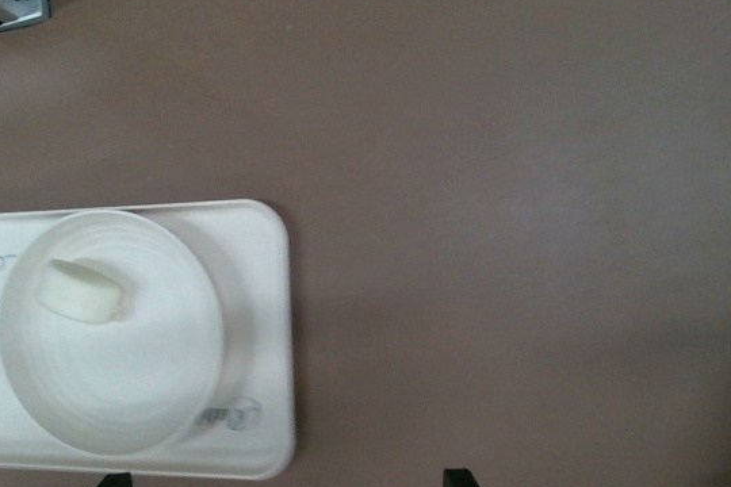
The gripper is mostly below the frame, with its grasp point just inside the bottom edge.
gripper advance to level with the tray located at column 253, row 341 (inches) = 9.9
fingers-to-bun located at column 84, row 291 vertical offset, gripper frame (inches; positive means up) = 1.2
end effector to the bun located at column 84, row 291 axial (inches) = 9.7
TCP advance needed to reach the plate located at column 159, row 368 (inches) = 10.5
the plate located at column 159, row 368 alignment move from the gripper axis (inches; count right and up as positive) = -4.8, -1.5
